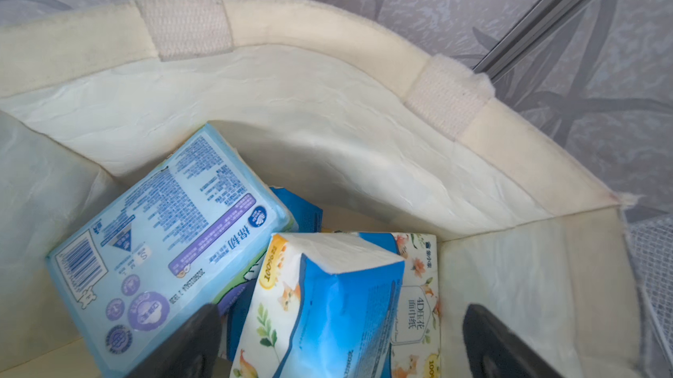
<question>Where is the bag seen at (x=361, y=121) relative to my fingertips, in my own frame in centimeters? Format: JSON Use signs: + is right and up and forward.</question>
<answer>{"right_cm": 1.4, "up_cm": 2.1, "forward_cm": 13.5}</answer>
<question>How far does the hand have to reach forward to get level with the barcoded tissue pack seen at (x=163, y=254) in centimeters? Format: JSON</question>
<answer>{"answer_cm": 6.6}</answer>
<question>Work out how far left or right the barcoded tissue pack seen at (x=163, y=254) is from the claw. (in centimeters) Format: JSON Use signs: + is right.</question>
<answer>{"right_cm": -11.4}</answer>
